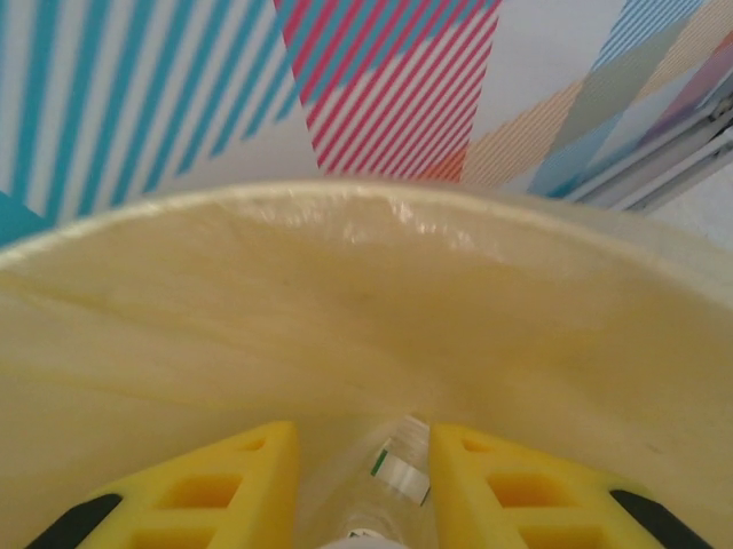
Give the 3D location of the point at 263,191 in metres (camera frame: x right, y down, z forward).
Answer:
(-0.019, -0.017, 0.089)

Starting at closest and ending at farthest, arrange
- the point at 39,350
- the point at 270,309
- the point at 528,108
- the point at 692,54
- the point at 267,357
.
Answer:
the point at 39,350 < the point at 270,309 < the point at 267,357 < the point at 528,108 < the point at 692,54

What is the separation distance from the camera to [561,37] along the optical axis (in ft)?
0.69

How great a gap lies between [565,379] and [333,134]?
0.394 feet

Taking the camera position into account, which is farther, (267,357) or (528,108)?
(528,108)

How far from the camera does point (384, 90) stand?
17.1 centimetres

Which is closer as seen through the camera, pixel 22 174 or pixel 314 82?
pixel 22 174

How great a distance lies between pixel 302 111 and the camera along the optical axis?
0.513 ft

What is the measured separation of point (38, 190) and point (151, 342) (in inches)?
2.08

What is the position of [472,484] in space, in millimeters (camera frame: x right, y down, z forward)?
(16, 30, 65)

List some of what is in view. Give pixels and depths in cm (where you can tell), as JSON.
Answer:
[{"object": "clear bottle", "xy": [401, 469]}, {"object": "bin", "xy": [367, 297], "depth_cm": 13.6}]

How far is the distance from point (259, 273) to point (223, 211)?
0.03m

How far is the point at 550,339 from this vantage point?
0.12 m

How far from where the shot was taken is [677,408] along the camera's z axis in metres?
0.11

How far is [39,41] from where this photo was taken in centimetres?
9.5

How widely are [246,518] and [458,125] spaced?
0.21m

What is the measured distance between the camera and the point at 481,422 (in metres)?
0.20

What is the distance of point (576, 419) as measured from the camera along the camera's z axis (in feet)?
0.48
